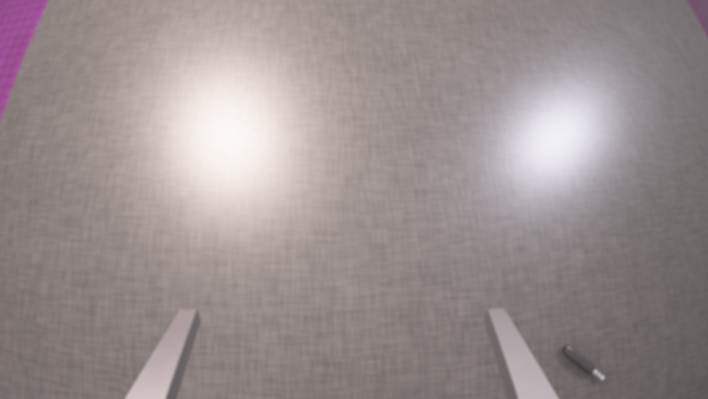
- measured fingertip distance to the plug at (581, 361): 0.218 metres
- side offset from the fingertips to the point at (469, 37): right: 0.115 metres
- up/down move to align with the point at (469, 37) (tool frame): up: 0.048 metres
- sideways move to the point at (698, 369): right: 0.319 metres
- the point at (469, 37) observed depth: 0.349 metres
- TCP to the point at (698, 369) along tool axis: 0.046 metres
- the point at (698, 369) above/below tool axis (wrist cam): down: 0.159 metres
